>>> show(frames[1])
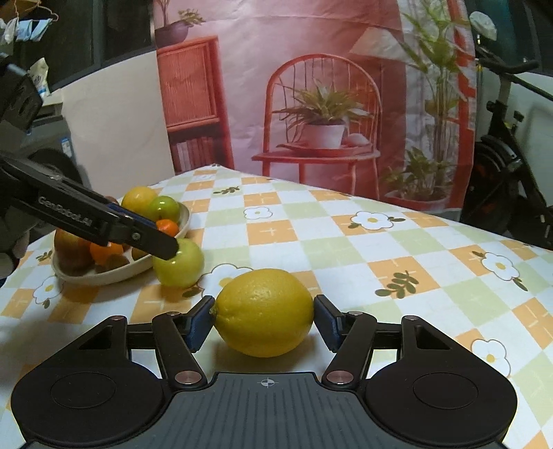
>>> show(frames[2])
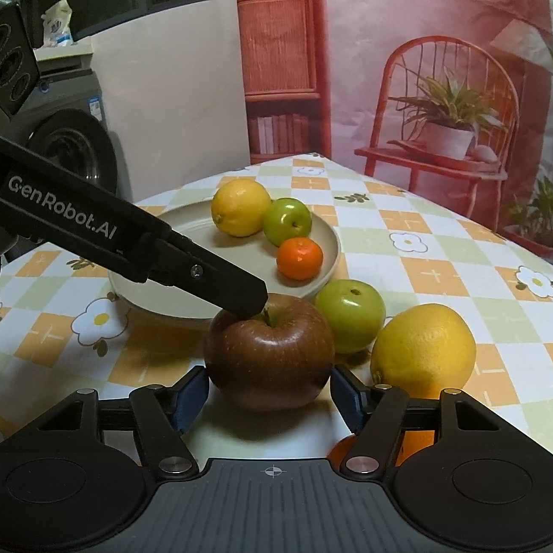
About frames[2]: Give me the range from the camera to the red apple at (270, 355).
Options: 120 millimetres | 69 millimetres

120 millimetres

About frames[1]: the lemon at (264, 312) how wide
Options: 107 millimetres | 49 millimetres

49 millimetres

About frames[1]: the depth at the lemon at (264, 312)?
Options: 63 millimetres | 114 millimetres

114 millimetres

